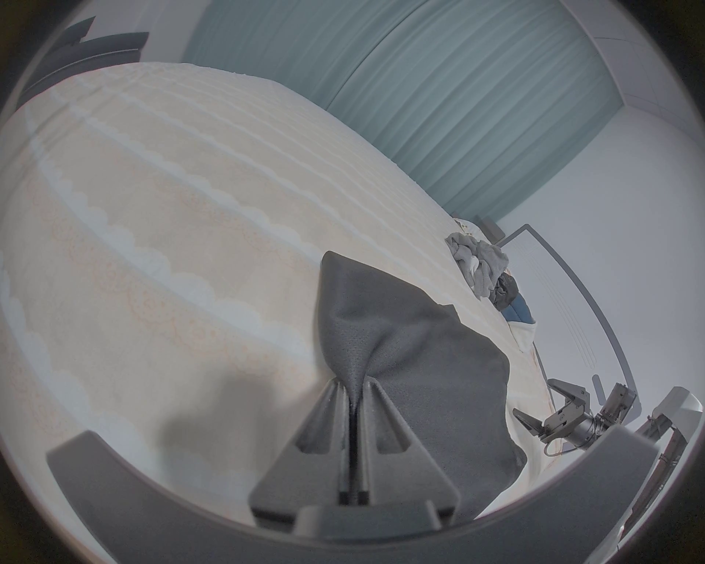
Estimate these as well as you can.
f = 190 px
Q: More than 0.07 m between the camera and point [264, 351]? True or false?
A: true
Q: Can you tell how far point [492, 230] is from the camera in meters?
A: In camera coordinates, point [492, 230] has a depth of 1.380 m.
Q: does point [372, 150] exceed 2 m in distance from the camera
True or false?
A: false
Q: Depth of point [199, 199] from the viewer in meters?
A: Point [199, 199] sits 0.110 m from the camera.
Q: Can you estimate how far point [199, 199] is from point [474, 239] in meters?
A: From point [474, 239] to point [199, 199] it is 0.681 m.
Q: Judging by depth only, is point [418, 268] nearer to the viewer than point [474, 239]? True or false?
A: true
